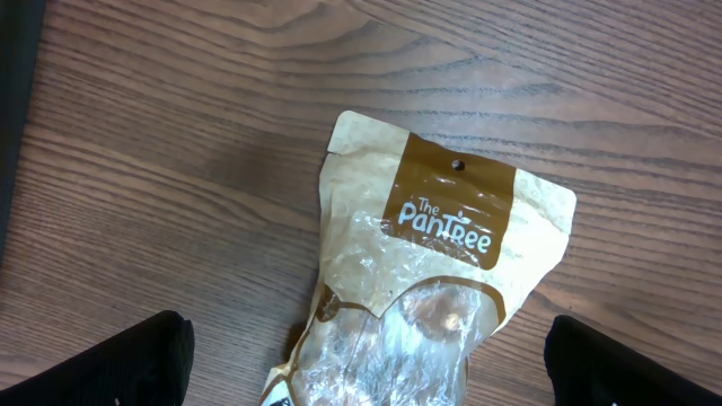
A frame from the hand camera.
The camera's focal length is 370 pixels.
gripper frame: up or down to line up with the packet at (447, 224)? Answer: Down.
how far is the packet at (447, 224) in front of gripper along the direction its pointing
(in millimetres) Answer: 109 mm.
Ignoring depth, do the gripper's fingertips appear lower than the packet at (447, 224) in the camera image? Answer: Yes.
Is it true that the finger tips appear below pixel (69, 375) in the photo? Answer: No.
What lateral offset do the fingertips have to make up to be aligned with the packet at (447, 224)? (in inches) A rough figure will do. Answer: Right: 2 in.
